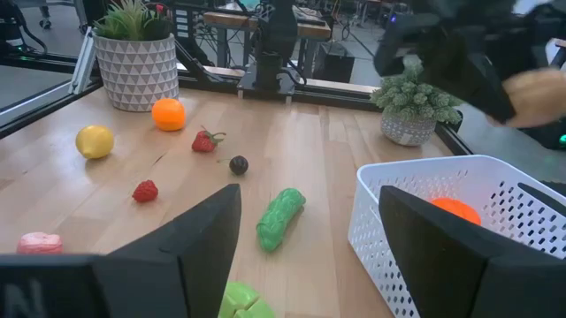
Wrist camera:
Of pixel x=381, y=203 and pixel x=59, y=19, which lies nearer to the camera?
Answer:
pixel x=381, y=203
what is distance of pixel x=383, y=150 to the camera
I need it in inches.
Answer:
19.7 inches
Which of pixel x=49, y=21 and pixel x=374, y=178 is at the front, depth-wise?
Answer:
pixel x=374, y=178
What's the spatial distance between pixel x=498, y=141 and pixel x=206, y=92, in inches?
Answer:
115.4 inches
camera to pixel x=498, y=141 longer than camera to pixel x=206, y=92? Yes or no?
Answer:
yes
how far is it pixel x=374, y=178 to pixel x=49, y=21
I need it in inches.
Answer:
205.1 inches
